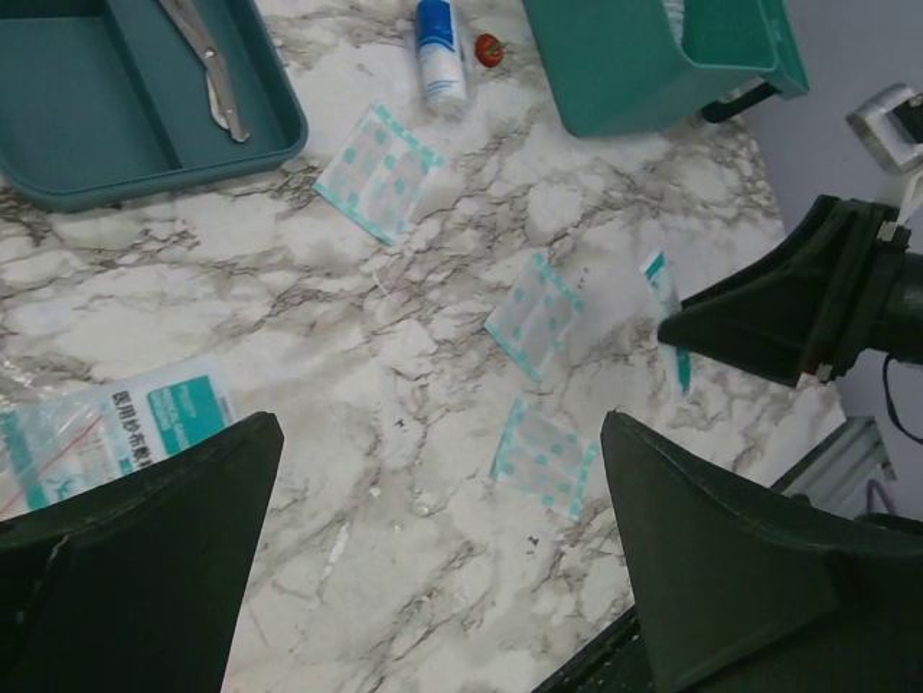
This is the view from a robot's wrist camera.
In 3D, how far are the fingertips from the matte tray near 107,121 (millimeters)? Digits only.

285

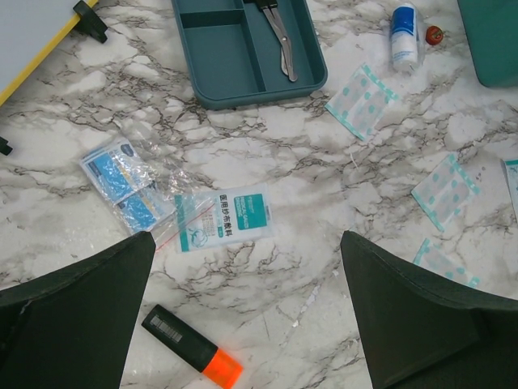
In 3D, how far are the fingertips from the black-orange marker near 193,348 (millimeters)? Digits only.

199

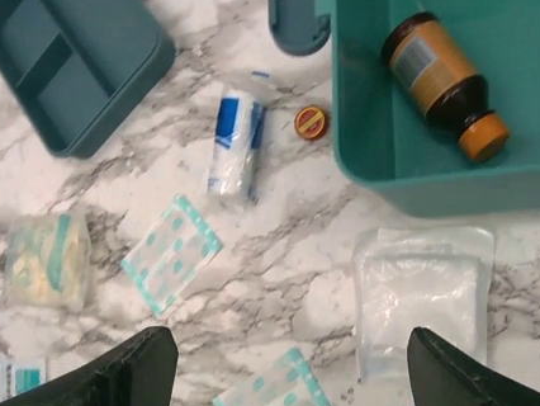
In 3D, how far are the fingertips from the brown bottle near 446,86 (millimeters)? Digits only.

228

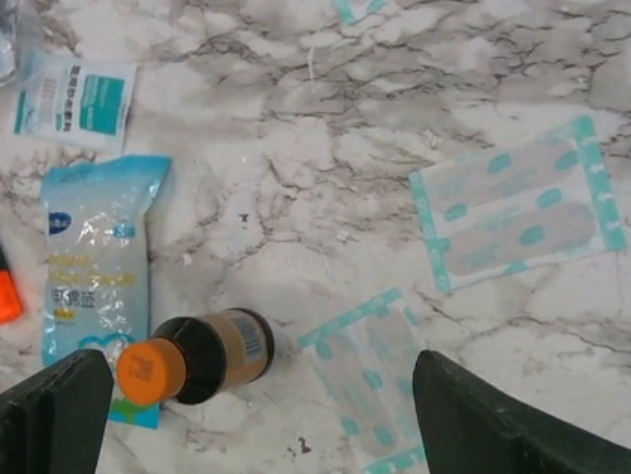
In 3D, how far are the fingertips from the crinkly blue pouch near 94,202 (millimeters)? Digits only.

252

